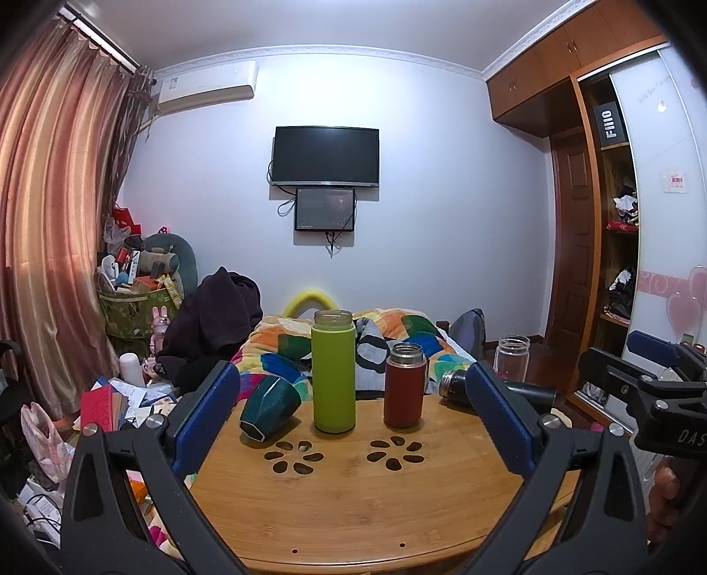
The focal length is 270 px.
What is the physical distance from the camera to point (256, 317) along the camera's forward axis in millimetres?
1078

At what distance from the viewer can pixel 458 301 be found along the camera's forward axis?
204.9cm

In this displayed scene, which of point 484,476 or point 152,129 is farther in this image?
point 152,129

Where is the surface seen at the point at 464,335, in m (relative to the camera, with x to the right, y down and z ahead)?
(0.797, 0.357, 1.837)

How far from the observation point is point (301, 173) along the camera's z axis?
1.697 metres

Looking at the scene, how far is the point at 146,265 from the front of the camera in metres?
1.451

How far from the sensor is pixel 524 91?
1.345 metres

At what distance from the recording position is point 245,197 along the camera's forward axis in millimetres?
1730

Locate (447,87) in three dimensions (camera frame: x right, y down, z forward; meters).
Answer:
(0.789, -1.675, 1.750)

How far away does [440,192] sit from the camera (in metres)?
1.891

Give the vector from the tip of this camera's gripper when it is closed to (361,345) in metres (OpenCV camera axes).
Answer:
(0.021, 0.128, 0.596)

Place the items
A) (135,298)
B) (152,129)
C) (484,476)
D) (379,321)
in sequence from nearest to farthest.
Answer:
(484,476) → (379,321) → (135,298) → (152,129)

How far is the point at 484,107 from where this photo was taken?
181.5 cm

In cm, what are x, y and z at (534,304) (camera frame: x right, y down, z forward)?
(171.0, 17.9, 216.8)

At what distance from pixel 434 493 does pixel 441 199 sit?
6.471 feet

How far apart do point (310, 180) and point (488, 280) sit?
62.33 inches

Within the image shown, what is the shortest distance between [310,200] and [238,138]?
75.6cm

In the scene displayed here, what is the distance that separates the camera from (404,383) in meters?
0.368

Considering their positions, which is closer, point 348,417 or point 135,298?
point 348,417

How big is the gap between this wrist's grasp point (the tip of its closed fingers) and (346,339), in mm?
228

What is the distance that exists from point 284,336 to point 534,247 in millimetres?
2271

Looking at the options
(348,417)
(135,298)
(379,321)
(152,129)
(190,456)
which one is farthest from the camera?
(152,129)

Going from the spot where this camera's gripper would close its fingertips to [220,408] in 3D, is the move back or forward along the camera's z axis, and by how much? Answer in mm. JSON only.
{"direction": "back", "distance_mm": 43}

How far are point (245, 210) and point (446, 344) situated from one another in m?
1.543

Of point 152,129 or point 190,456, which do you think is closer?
point 190,456

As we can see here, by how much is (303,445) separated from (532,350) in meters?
2.529

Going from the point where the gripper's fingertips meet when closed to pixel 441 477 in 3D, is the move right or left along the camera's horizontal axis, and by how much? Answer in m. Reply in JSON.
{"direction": "right", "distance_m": 0.105}
